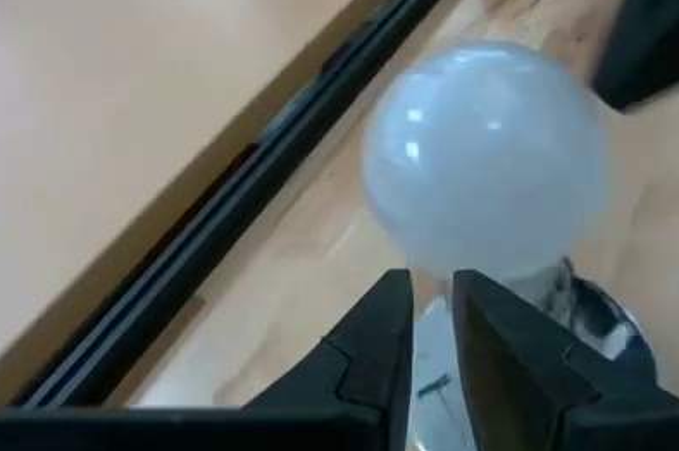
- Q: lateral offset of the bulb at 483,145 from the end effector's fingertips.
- right 11 mm
